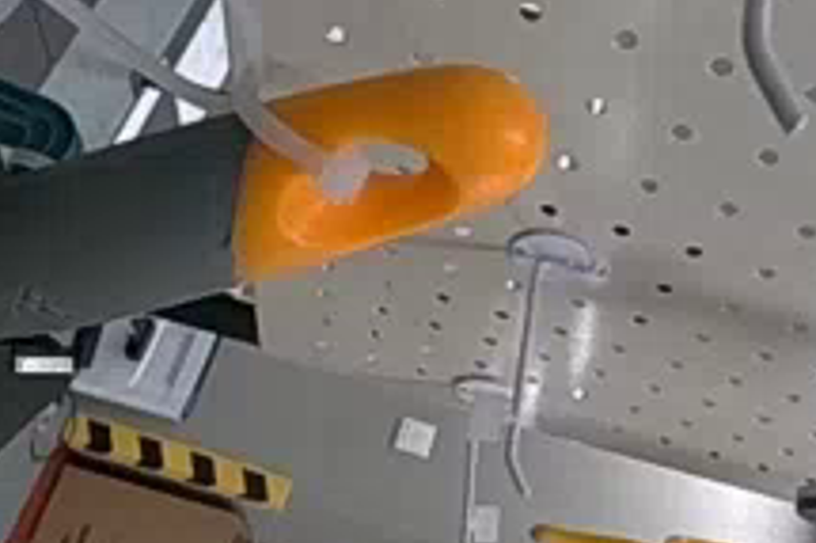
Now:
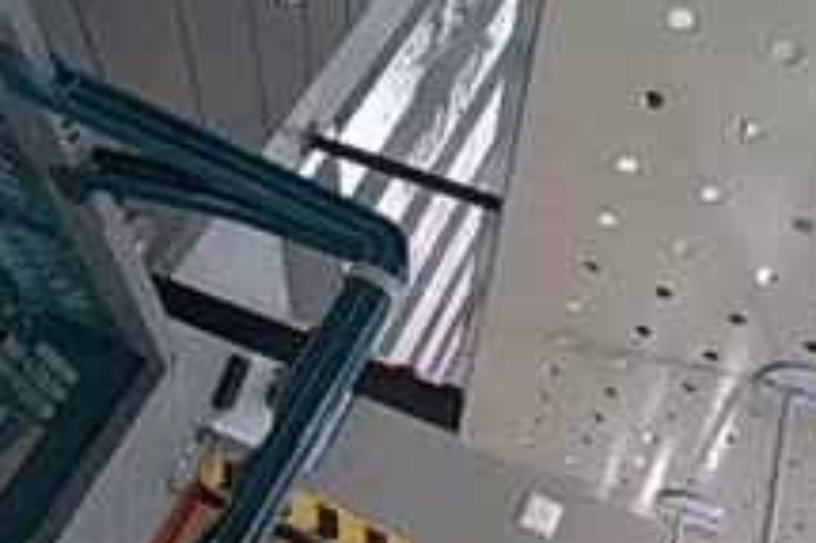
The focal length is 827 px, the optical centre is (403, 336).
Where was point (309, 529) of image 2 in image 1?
[185, 479]
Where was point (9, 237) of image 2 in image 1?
out of view
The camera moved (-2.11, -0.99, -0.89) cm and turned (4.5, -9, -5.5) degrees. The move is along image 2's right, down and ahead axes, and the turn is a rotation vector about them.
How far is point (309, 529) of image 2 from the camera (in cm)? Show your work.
Match in image 1: (185, 479)
Lens distortion: small
With the camera's turn undone = (185, 479) rotated by (-4.5, 9, 5.5) degrees = (302, 526)
Shift in x = 302 − 309 = -7 px, too small to triangulate
Depth ≈ 282.4 cm
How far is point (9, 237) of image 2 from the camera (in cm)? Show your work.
Match in image 1: out of view, so can't triangulate
Depth ≈ 31.7 cm
